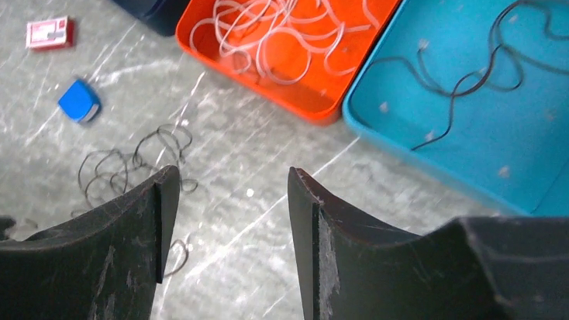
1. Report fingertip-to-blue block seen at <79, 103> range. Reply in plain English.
The distance separating the blue block seen at <79, 103> from the fingertips is 13.5 inches.
